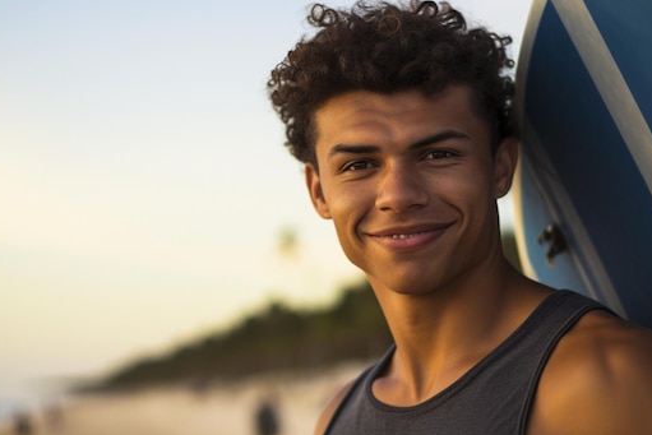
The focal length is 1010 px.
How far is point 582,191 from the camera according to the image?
254 centimetres

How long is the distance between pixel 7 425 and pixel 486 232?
51830 mm

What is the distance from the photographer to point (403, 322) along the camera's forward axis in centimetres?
253

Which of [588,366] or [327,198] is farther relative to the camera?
[327,198]

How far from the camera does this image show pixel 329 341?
2887 inches

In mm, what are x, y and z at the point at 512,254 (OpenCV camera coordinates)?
(7770, 1543, 42196)

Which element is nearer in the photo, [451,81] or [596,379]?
[596,379]

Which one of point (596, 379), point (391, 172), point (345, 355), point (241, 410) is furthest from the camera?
point (345, 355)

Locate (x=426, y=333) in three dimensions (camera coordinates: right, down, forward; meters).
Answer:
(0.25, 0.29, 2.49)

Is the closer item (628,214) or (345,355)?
(628,214)

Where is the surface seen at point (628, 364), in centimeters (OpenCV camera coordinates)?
(56, 27, 186)

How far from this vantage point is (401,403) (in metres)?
2.45

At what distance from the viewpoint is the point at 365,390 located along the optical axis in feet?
8.74

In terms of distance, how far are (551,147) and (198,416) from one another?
56340 millimetres

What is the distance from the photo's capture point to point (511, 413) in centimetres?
203

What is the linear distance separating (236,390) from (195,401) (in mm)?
3900

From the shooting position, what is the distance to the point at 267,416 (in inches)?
828

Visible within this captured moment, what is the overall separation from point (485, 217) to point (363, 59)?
47cm

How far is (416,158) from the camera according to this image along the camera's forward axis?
7.47 ft

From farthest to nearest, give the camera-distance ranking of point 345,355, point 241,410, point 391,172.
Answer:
1. point 345,355
2. point 241,410
3. point 391,172

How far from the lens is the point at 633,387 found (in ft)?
5.97

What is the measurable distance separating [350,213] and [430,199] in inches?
8.2

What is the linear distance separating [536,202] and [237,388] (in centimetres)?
7656
